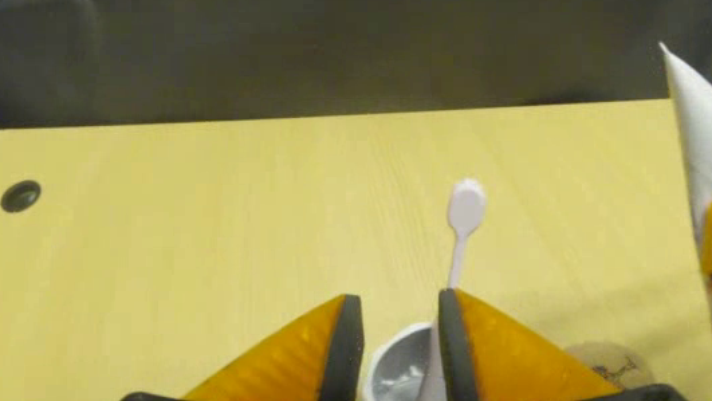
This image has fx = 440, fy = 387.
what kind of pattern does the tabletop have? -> it has a faint wood grain pattern.
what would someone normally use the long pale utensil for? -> stirring or scooping
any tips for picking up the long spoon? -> grip it gently by its thin handle so it doesn't bend or slip.
Measure how much further back pixel 346,23 is relative to the yellow desktop at pixel 134,270. -> roughly 12.0 centimeters
